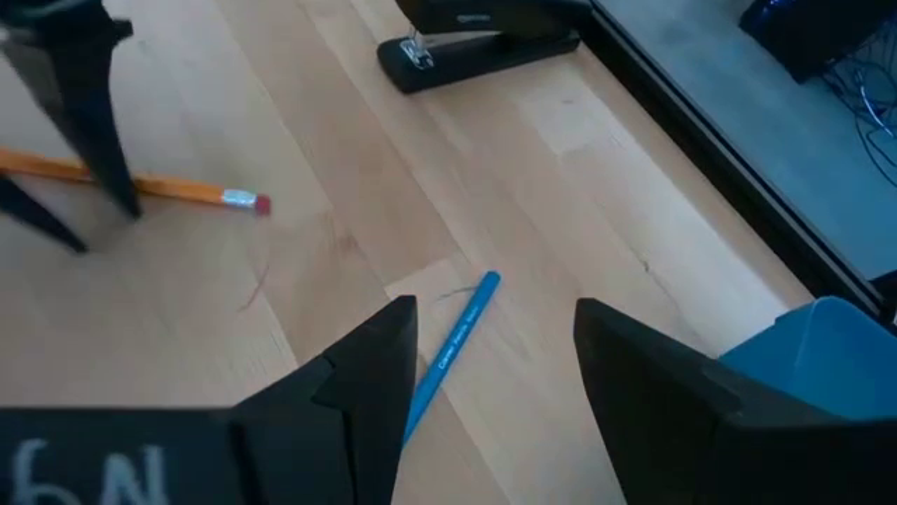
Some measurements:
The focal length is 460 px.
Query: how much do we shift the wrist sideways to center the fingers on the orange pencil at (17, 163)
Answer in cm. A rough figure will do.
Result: 19 cm to the left
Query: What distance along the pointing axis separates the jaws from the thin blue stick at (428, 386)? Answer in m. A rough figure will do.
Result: 0.06 m
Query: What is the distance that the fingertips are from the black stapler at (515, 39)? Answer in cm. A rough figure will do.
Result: 26 cm
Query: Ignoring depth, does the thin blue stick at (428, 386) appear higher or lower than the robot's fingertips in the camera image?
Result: lower
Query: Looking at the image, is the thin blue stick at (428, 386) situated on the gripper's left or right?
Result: left
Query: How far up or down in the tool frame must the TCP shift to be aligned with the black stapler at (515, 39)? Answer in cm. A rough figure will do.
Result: 8 cm up
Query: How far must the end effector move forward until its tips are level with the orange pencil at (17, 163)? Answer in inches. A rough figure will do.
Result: 4 in
